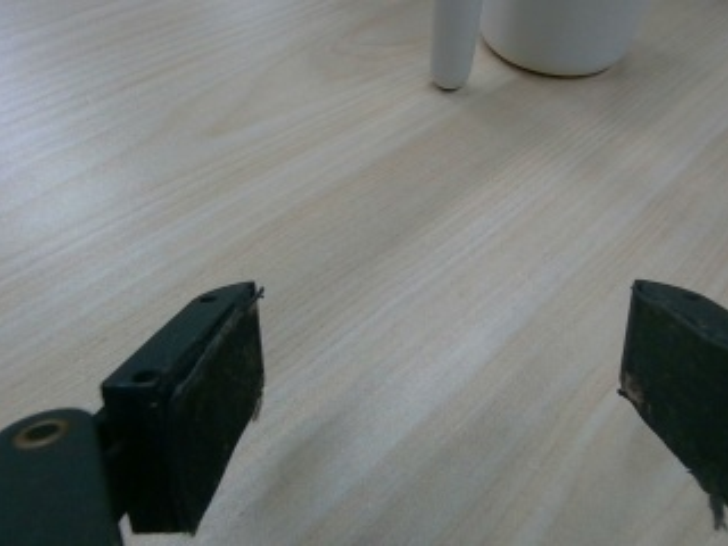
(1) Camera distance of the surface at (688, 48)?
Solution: approximately 23.0 centimeters
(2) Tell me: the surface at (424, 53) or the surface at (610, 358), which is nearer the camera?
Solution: the surface at (610, 358)
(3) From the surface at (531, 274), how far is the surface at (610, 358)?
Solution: approximately 3.4 centimeters
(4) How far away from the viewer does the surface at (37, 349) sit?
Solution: approximately 13.8 centimeters
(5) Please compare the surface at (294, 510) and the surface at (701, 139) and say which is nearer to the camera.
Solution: the surface at (294, 510)
